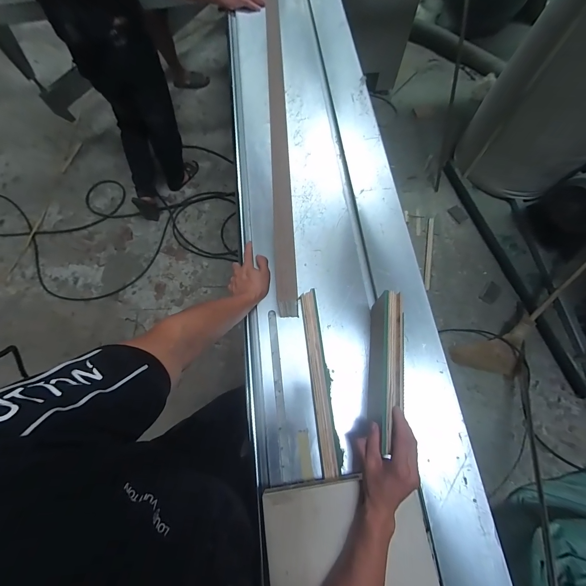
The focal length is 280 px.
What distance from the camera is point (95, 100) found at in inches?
79.69

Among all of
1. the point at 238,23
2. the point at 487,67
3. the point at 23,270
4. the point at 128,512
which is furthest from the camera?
the point at 487,67

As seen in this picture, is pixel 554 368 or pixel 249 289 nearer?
pixel 249 289

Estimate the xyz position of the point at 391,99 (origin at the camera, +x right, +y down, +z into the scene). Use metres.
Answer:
(0.691, -1.366, 1.997)

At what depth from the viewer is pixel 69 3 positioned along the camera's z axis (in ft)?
3.056

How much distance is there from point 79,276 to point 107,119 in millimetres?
1331

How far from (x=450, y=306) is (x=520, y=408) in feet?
1.845

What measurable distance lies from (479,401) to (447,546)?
1150mm

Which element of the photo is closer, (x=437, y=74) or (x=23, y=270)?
(x=23, y=270)

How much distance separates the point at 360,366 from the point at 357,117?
0.696 meters

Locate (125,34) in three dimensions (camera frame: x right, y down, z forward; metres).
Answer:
(-0.619, -0.954, 1.048)

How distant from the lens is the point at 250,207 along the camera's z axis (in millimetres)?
728

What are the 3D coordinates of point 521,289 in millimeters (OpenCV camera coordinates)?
(1211, -20, 1504)

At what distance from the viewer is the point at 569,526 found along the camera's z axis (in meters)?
0.963

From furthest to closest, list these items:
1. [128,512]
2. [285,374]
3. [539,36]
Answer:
[539,36]
[285,374]
[128,512]

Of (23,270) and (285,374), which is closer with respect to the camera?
(285,374)

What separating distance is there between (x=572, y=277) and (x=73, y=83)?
2.826 metres

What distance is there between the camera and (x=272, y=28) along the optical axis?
0.756 meters

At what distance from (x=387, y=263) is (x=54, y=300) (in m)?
1.842

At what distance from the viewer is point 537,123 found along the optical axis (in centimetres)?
125.9

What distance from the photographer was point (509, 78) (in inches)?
50.91

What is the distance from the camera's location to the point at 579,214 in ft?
4.005

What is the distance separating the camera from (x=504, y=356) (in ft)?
4.694
